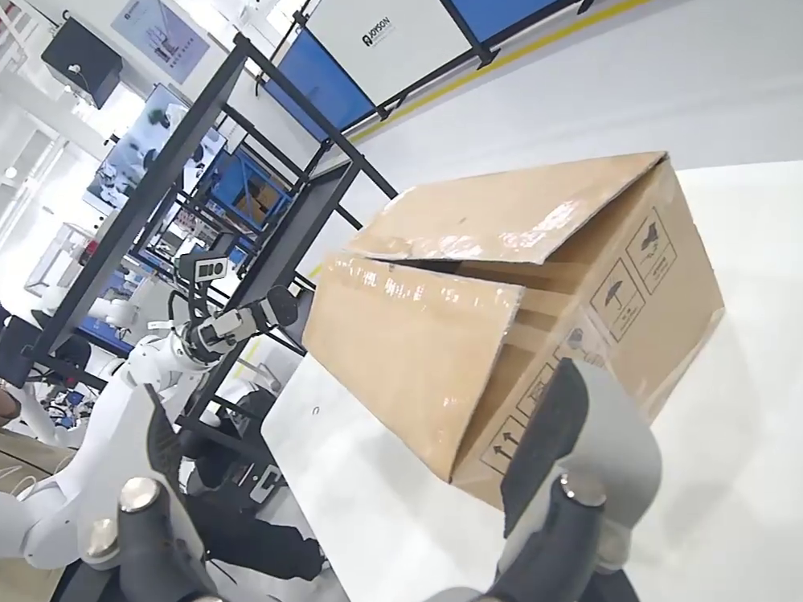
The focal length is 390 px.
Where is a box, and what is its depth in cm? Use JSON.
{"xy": [448, 314], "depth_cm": 27.3}
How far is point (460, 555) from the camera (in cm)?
37.1
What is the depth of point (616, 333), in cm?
24.9
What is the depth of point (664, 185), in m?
0.23
